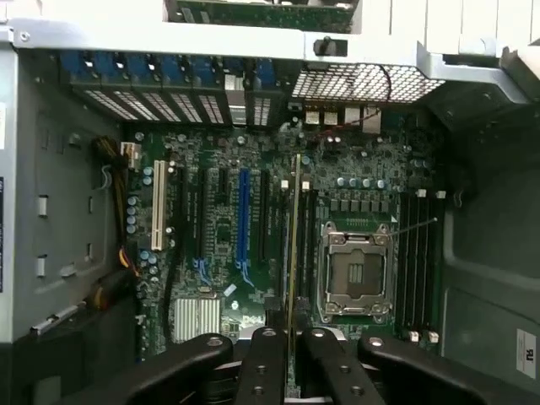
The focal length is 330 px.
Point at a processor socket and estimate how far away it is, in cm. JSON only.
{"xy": [355, 261], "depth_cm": 33.8}
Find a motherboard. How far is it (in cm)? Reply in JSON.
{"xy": [312, 214], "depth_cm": 33.6}
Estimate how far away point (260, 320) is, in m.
0.336
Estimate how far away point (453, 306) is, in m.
0.327
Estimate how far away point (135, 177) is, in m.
0.329
